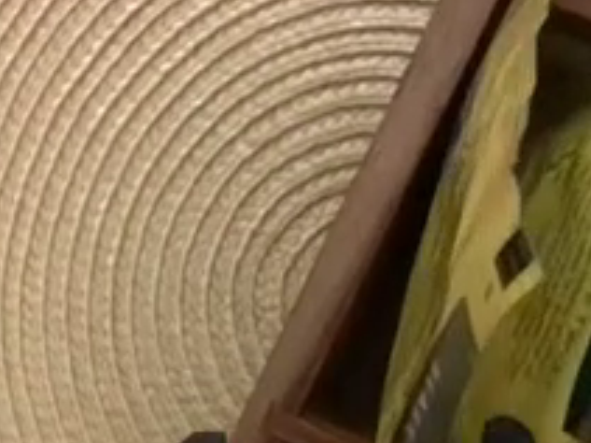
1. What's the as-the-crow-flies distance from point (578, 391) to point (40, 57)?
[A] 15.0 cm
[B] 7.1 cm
A
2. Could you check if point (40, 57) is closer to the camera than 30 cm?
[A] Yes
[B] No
A
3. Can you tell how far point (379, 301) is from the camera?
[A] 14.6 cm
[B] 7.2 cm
A
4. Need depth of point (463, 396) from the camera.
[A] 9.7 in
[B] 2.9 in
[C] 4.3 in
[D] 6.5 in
C
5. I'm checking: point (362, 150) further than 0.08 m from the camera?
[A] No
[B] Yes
B
